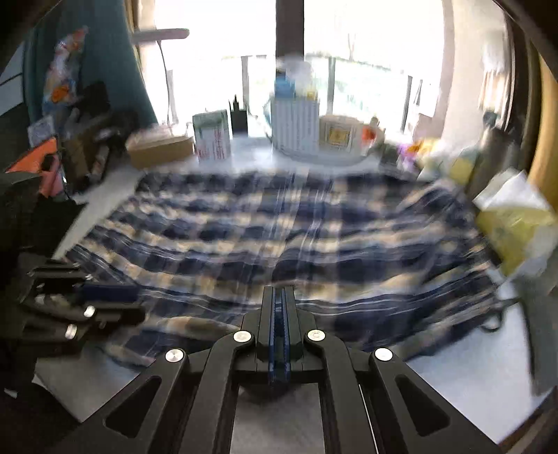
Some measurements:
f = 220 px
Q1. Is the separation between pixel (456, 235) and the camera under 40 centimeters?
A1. Yes

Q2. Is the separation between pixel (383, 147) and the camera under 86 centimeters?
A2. Yes

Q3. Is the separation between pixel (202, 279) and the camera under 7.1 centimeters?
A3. No

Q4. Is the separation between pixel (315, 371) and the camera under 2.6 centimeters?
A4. No

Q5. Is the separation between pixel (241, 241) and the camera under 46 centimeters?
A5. Yes

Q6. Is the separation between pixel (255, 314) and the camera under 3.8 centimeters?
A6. No

